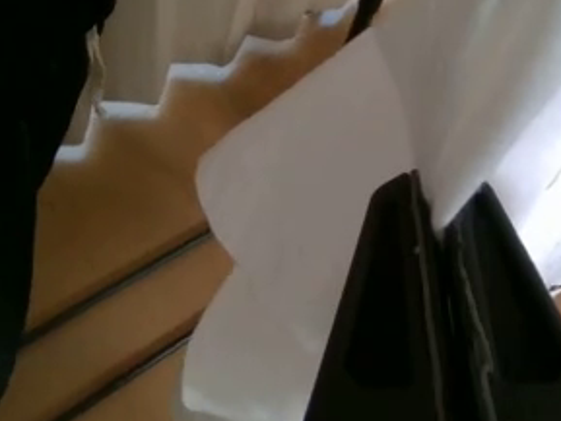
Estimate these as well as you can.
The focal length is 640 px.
**What's the distance from my viewpoint to the surface at x=200, y=241 in cm? Roughly is fine. Just the number.**
140

**Compute the depth of the surface at x=119, y=171 in camera coordinates. [cm] Roughly is fine. Just the number.**
145

**Tell me the distance from the viewpoint to the surface at x=10, y=313. [cm] Roughly is fine. Just the number.**
56

**What's the camera depth reading for the surface at x=177, y=226 in cm? Roughly is fine. Just the number.**
141

**depth from camera for the surface at x=228, y=10
[cm] Roughly is fine. Just the number.**
141

**How far away from the viewer does the surface at x=171, y=224 sit in cm? Roughly is fine. Just the number.**
141

**Please give distance of the surface at x=119, y=171 from the surface at x=171, y=224. [cm] Roughly is fine. Just the number.**
17

**Any idea how far the surface at x=294, y=53 is from the surface at x=10, y=313 in cm? Roughly is fine. Just the number.**
127

